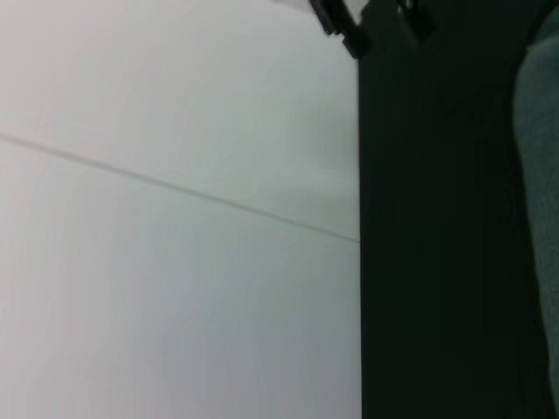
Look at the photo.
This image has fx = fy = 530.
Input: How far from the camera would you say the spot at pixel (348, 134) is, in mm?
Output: 557
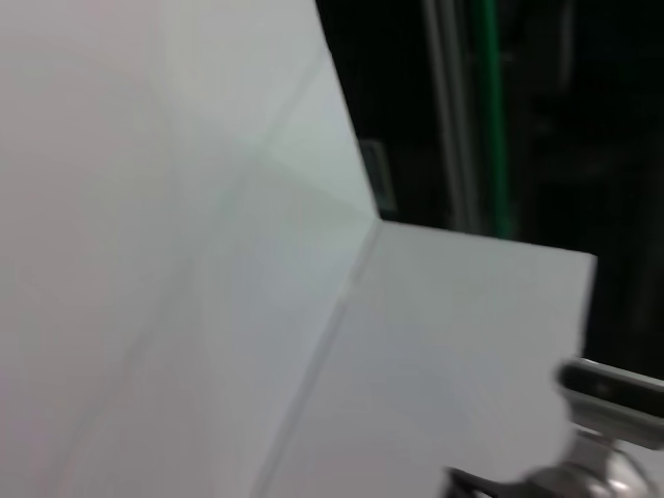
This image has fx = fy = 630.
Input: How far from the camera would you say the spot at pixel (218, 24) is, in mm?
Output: 674
